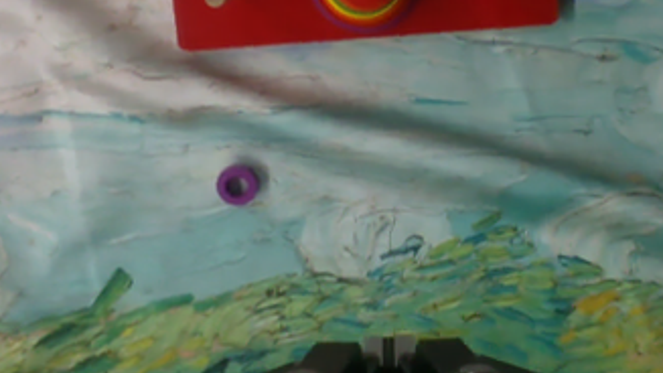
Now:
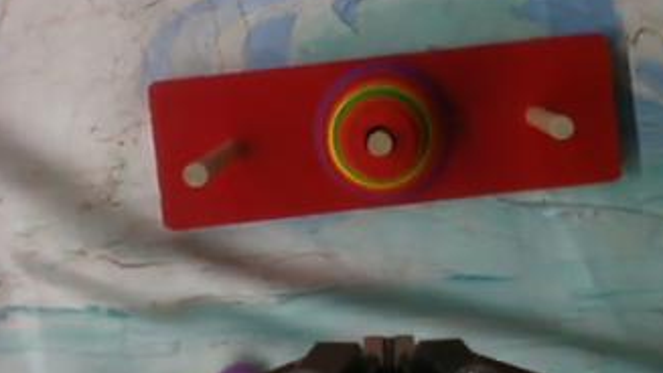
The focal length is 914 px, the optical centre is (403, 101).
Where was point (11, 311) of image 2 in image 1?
[46, 114]
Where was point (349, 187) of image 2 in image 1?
[335, 20]
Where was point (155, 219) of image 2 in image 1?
[170, 41]
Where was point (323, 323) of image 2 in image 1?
[309, 131]
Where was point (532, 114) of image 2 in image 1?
out of view
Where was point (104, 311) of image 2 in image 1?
[125, 116]
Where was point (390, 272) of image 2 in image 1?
[364, 92]
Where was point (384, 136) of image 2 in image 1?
out of view
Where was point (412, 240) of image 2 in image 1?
[384, 67]
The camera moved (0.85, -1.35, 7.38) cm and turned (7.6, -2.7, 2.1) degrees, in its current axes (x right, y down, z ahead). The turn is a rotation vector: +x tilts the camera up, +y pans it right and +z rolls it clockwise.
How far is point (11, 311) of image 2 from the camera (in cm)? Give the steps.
Same point in image 1: (46, 114)
Lens distortion: small
With the camera's turn undone = (46, 114) rotated by (-7.6, 2.7, -2.1) degrees = (94, 247)
Disparity in x = 94 - 11 = 83 px
Pixels from centre = 94 - 403 = -309 px
Depth = (focal length * move right - pixels from centre * move ahead) / disparity = (914 * 0.85 - (-309) * 7.38) / 83 = (776.9 - (-2280.42)) / 83 = 3057.32 / 83 = 36.8 cm
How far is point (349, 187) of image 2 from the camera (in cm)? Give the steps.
Same point in image 1: (335, 20)
Lens distortion: small
With the camera's turn undone = (335, 20) rotated by (-7.6, 2.7, -2.1) degrees = (378, 143)
Disparity in y = 143 - 187 = -44 px
Pixels from centre = 143 - 101 = 42 px
Depth = (focal length * move down - pixels from centre * move ahead) / disparity = (914 * (-1.35) - 42 * 7.38) / (-44) = (-1233.9 - 309.96) / (-44) = -1543.86 / (-44) = 35.1 cm
